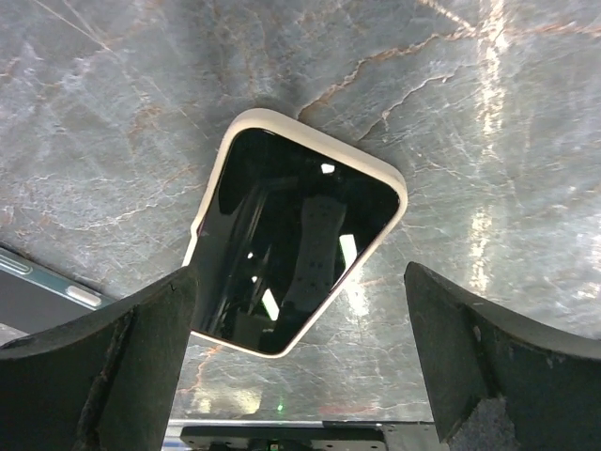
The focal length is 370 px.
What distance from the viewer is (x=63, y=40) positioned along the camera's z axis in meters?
0.126

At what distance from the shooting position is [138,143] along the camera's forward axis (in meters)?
0.150

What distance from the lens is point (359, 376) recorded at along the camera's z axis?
26.2 cm

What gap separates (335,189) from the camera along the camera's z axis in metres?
0.146

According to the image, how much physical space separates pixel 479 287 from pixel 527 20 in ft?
0.408

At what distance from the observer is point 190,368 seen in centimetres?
28.0

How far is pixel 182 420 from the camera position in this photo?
35.5 centimetres

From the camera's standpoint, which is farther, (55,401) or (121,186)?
(121,186)

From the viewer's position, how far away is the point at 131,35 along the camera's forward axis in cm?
12.2

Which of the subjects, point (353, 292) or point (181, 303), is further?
point (353, 292)

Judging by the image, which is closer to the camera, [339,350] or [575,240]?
[575,240]

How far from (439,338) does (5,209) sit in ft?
0.690

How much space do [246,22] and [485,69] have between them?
0.258 feet

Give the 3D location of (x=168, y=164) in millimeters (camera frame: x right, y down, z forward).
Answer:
(-58, -26, 156)

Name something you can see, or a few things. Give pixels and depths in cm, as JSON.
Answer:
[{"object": "phone", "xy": [296, 240], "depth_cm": 16.5}]

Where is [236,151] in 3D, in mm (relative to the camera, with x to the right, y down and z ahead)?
(-26, -28, 137)

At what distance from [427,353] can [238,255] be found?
9.3 cm

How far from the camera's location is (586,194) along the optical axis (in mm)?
145
